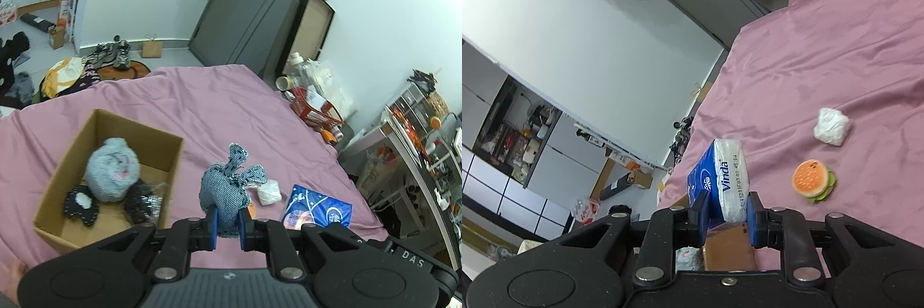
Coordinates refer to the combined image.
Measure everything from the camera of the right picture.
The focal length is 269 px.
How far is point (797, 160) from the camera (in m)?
0.368
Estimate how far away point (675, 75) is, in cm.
154.3
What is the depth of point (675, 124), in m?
1.543
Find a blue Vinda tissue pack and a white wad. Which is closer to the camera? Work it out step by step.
Blue Vinda tissue pack: at (718, 181), depth ≈ 12.6 cm
White wad: at (831, 127), depth ≈ 31.1 cm
Depths: 12.6 < 31.1
Answer: blue Vinda tissue pack
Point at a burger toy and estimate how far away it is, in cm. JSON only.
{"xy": [813, 181], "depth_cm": 29.8}
